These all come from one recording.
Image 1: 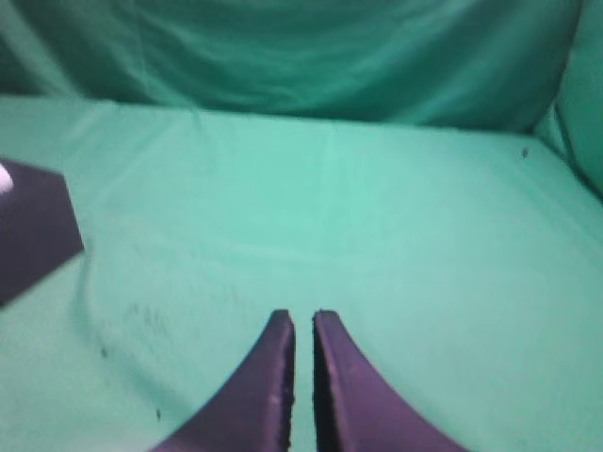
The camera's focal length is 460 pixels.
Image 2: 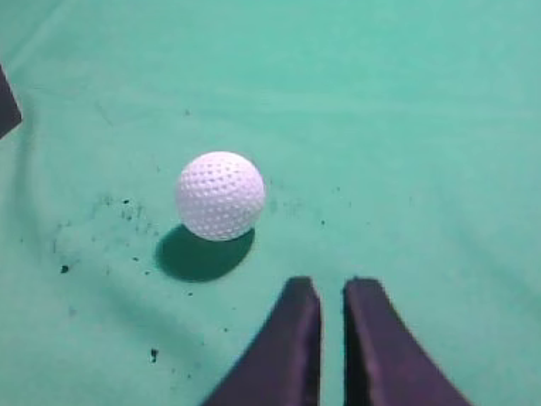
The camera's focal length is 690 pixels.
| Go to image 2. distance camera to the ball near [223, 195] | 29.4cm |
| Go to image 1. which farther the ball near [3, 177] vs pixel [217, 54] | pixel [217, 54] |
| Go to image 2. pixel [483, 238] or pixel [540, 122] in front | pixel [483, 238] |
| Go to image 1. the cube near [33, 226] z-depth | 34.9cm |
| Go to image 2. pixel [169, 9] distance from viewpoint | 49.3cm |
